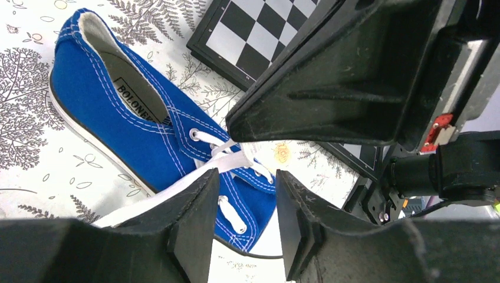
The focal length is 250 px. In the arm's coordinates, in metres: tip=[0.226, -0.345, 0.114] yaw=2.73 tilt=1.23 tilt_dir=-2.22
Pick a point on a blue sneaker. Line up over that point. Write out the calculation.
Blue sneaker: pixel (120, 104)
Spot straight below the gripper: (187, 190)
Gap right in the image ≈ -0.068 m
Gap up in the image ≈ 0.044 m
Image right, in the arm's axes = (cos(yaw), sin(yaw)) = (cos(2.73), sin(2.73)) = (-0.916, 0.400)
Image up, in the arm's axes = (-sin(yaw), cos(yaw)) = (-0.400, -0.916)
Move = gap right × image right + gap up × image up = -0.068 × (-0.916, 0.400) + 0.044 × (-0.400, -0.916) = (0.045, -0.068) m
Target = tip + move = (0.226, -0.345) + (0.045, -0.068) = (0.271, -0.413) m
Distance to move = √(0.045² + (-0.068)²) = 0.082 m
Lined up before the move (within 0.02 m)? 0.082 ≥ 0.02, so no
